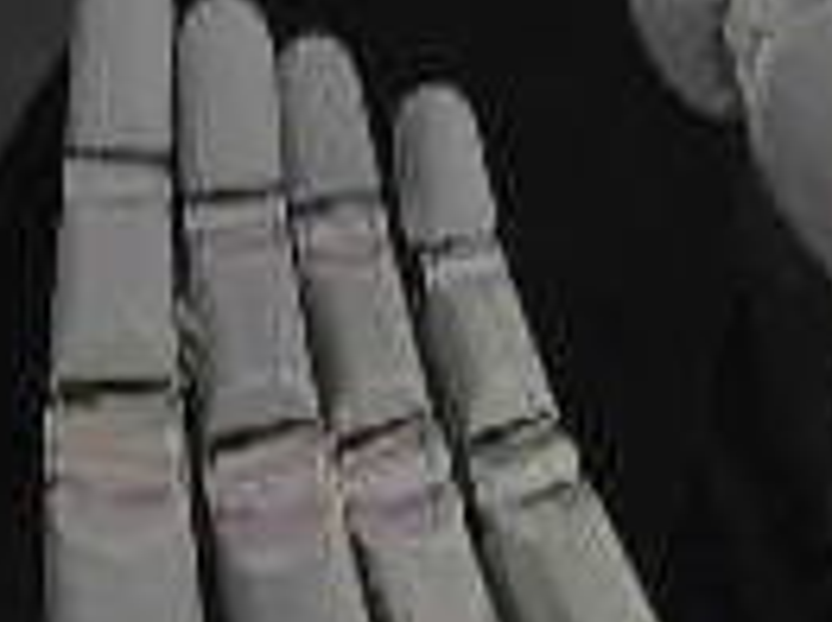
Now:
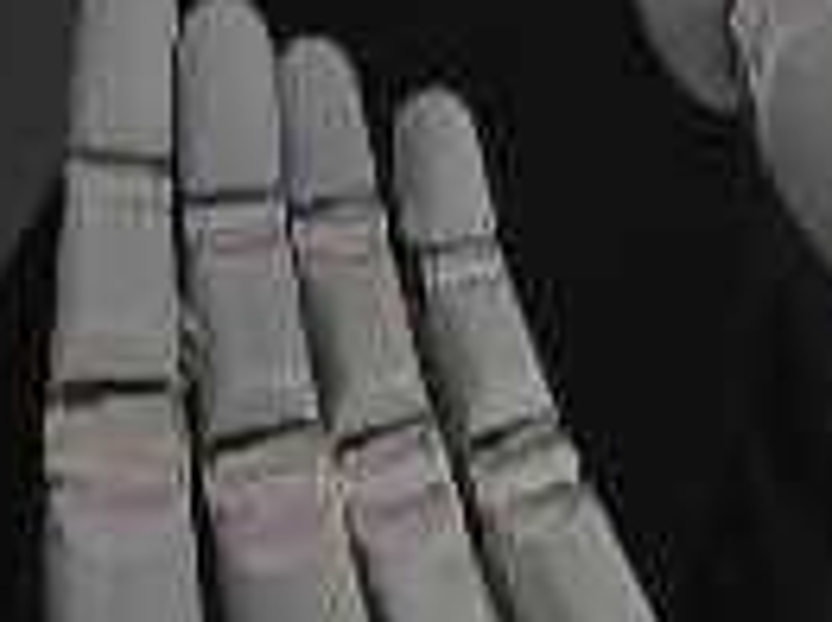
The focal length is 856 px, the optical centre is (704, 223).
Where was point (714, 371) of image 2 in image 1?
[673, 383]
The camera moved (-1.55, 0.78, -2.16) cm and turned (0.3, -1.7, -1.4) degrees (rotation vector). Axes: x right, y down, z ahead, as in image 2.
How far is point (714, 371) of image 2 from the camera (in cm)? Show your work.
Same point in image 1: (673, 383)
Lens distortion: too large to triangulate
Depth by eye ≈ 67.6 cm
